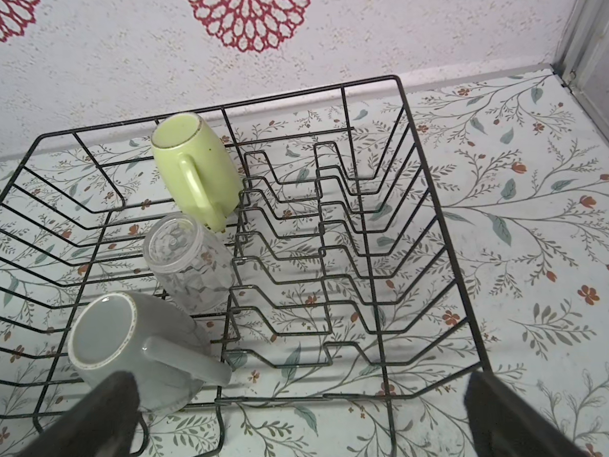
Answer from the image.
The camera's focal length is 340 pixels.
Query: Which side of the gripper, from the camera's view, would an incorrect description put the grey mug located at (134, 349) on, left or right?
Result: right
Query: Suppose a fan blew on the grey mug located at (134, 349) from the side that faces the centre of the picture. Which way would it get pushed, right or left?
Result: left
